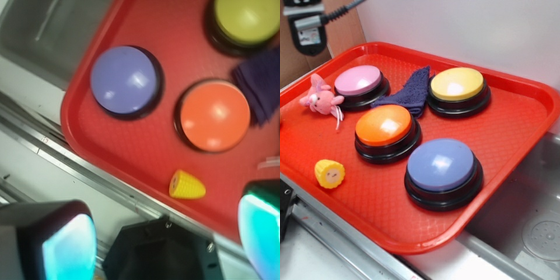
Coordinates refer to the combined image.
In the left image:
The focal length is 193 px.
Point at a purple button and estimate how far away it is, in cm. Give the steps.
Position in the image: (125, 80)
Endpoints: (90, 82), (162, 82)
Apparent size = 162 - 90 = 72 px
Actual size ≈ 8.0 cm
Distance from the camera = focal length · actual size / apparent size = 193 · 8.0 / 72 = 21.4 cm
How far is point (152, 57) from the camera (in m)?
0.217
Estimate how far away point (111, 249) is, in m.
0.250
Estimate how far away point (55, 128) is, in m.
0.251
